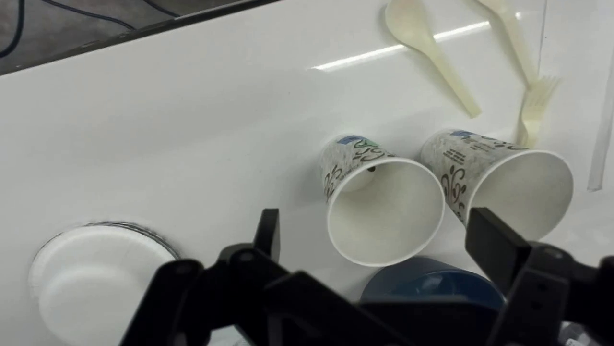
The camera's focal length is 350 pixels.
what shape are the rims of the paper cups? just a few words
round, like circles
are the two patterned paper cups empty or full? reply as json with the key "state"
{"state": "empty"}
Between the pale spoon at pixel (420, 36) and the spot at pixel (182, 134), how far is it?
23.2 centimetres.
Please tell me whether the spot at pixel (182, 134) or the blue bowl at pixel (432, 283) is farther from the camera.
The blue bowl.
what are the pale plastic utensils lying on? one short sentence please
the utensils are lying on a white tabletop.
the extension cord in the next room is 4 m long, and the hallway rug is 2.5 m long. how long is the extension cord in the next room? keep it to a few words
4 m
dist the blue bowl at pixel (432, 283) to the upturned white bowl at pixel (96, 283)?
33.6 centimetres.
Quick check: how far is the pale fork at pixel (533, 113) from the paper cup at pixel (384, 206)?
19.2 centimetres.
